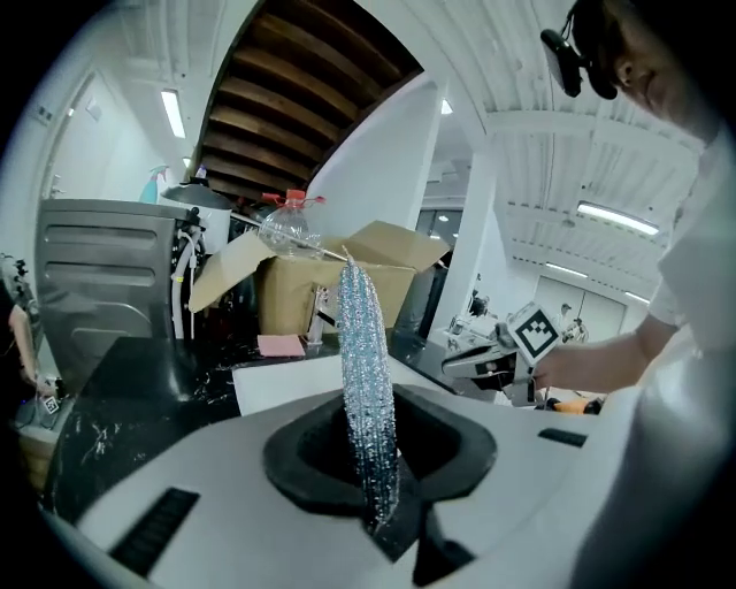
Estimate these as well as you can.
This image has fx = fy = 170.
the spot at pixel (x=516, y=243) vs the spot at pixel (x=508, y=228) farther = spot at pixel (x=516, y=243)
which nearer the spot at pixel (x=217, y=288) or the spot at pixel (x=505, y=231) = spot at pixel (x=217, y=288)
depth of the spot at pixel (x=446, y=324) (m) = 1.61
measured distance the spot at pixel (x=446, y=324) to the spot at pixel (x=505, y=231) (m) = 3.19
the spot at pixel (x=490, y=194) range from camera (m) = 1.34
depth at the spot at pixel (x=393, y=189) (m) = 1.08
